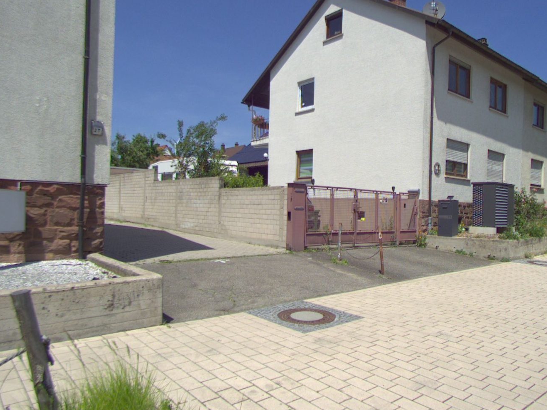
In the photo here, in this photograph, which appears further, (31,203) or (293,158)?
(293,158)

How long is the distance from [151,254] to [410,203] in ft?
28.6

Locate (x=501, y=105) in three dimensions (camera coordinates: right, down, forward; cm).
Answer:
(1012, -426, 1814)

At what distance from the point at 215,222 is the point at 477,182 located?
866 centimetres

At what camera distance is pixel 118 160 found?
120ft

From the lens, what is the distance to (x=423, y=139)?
1365cm

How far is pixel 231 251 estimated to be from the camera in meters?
9.76

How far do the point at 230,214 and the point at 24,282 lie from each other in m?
7.78

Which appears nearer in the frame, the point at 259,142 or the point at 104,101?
the point at 104,101

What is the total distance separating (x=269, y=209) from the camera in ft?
36.4

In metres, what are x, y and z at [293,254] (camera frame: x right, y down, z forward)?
(0.48, 1.11, 9.72)

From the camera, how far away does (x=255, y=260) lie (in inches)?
349

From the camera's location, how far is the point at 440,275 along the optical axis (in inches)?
343

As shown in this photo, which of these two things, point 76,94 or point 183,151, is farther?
point 183,151

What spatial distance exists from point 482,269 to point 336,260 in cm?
349

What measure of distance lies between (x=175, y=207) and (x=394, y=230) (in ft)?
25.7

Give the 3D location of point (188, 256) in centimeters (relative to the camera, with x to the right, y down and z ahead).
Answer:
(-176, 104, 888)

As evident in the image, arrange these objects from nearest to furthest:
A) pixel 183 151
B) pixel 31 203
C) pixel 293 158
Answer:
1. pixel 31 203
2. pixel 183 151
3. pixel 293 158

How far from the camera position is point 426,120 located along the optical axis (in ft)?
44.8

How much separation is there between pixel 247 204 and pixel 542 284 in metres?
7.38

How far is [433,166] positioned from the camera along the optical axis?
1401 cm

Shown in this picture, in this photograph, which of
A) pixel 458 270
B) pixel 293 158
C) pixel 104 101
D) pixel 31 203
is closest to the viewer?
pixel 31 203

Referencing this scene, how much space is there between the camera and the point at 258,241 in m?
11.5
